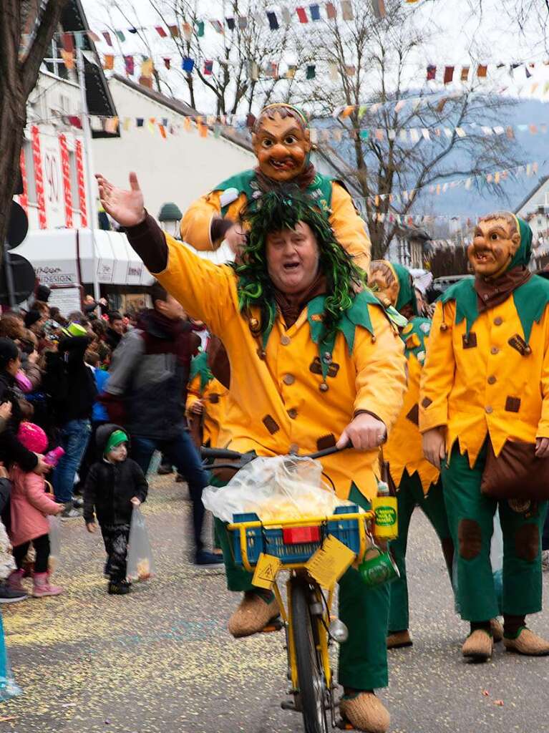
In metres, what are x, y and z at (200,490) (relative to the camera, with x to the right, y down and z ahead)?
(-0.51, 0.86, 8.75)

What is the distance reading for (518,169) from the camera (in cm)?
2253

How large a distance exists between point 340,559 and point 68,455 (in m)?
7.58

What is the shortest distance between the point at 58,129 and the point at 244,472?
28665mm

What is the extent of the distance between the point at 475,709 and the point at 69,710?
1.68 metres

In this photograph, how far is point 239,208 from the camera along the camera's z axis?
5113mm

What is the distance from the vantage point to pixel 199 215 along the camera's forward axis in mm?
5016

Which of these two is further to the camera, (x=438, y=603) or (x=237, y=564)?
(x=438, y=603)

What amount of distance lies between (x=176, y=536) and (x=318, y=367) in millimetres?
6033

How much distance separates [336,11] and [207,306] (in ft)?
33.7

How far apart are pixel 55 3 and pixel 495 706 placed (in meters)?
7.60

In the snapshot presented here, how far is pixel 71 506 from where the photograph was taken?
459 inches

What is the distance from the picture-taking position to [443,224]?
111ft

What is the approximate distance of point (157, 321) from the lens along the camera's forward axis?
8523 mm

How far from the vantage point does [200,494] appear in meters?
9.02

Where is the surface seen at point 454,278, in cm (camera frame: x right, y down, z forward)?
(698, -342, 4866)

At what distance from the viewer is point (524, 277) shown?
234 inches

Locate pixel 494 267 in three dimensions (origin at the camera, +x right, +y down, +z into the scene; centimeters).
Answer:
(103, -46, 588)

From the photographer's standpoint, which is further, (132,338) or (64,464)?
(64,464)

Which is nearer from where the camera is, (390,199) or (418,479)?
(418,479)

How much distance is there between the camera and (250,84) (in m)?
36.2

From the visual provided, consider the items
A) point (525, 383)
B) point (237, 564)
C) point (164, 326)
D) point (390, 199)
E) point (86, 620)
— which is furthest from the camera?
point (390, 199)

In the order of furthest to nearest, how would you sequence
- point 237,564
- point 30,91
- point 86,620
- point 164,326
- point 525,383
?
point 30,91
point 164,326
point 86,620
point 525,383
point 237,564
